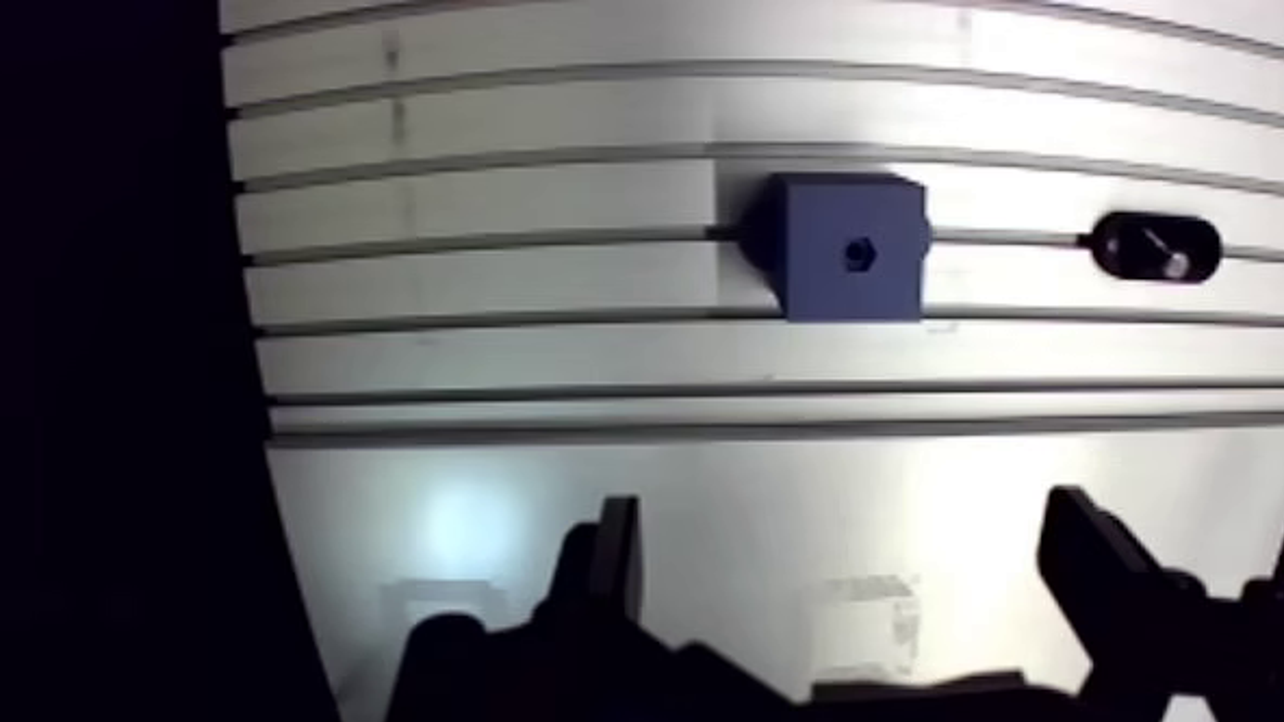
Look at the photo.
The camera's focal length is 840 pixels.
[request] Is the blue block at (831, 228)'s center x pixel coordinate less than the black oval fixture's?
[reply] Yes.
[request] If the black oval fixture tows the blue block at (831, 228) behind it, which way is the pair heading in the image, right or left?
[reply] Right.
